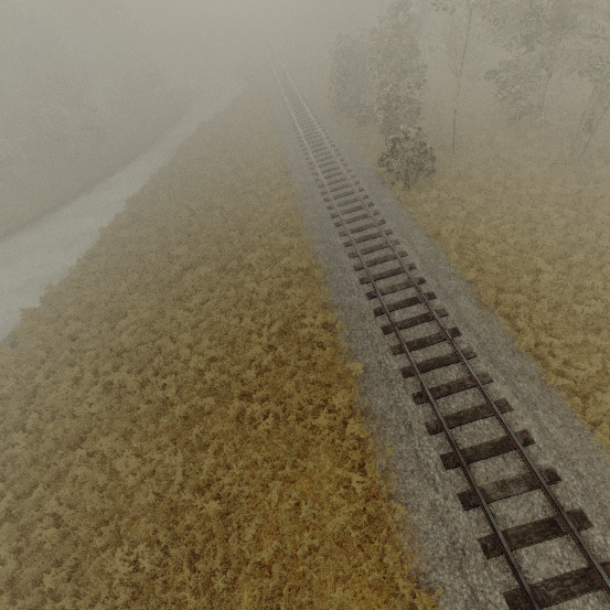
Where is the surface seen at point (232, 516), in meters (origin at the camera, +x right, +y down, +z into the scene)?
(-2.08, 6.10, 10.47)

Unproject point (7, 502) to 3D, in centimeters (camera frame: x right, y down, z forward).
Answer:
(-999, 661, 1245)

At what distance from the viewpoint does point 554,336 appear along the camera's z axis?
39.5ft

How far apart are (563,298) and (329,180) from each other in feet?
49.9

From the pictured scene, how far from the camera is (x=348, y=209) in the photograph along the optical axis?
19.7m

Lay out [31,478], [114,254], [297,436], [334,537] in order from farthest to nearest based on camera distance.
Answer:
[114,254] > [31,478] > [297,436] > [334,537]

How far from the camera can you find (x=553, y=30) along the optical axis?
49.4 feet

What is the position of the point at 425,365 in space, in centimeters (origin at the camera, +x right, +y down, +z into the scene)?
(403, 200, 1167)

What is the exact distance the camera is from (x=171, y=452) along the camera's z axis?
12.4 metres

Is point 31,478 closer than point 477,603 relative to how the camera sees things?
No

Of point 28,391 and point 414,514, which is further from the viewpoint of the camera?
point 28,391

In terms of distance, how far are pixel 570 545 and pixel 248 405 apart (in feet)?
31.7

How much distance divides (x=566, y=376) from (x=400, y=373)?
16.7 ft

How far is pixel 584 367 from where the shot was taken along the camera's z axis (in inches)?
421

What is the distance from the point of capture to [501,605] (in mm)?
7427

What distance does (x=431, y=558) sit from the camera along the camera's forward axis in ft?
27.5

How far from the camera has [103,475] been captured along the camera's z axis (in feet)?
40.6

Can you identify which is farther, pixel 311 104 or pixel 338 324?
pixel 311 104

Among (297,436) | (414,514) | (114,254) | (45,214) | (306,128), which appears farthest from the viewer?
(45,214)
